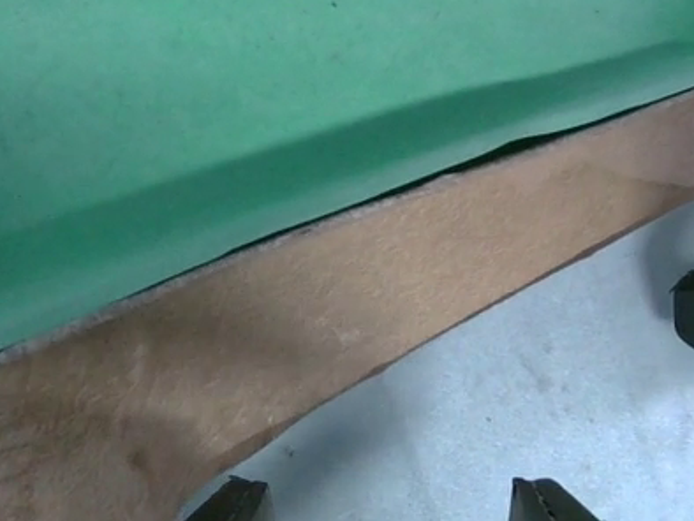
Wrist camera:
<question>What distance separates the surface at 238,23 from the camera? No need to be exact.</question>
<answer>In camera coordinates, the surface at 238,23 has a depth of 10 cm.</answer>
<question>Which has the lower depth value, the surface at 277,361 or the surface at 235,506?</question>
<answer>Of the surface at 277,361 and the surface at 235,506, the shallower in depth is the surface at 235,506.</answer>
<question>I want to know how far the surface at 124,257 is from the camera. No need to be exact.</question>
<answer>From the viewpoint of this photo, the surface at 124,257 is 9 cm away.</answer>
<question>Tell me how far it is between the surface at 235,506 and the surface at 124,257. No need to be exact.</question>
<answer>A string stretched from the surface at 235,506 to the surface at 124,257 would measure 3 cm.</answer>
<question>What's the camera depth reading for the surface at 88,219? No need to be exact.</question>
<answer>The camera sees the surface at 88,219 at a depth of 9 cm.</answer>
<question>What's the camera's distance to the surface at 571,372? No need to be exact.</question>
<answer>Looking through the camera, the surface at 571,372 is about 13 cm away.</answer>
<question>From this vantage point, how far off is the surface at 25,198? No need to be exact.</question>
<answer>The distance between the camera and the surface at 25,198 comes out to 9 cm.</answer>
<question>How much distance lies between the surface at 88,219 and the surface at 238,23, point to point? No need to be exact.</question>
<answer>The real-world distance between the surface at 88,219 and the surface at 238,23 is approximately 4 cm.</answer>
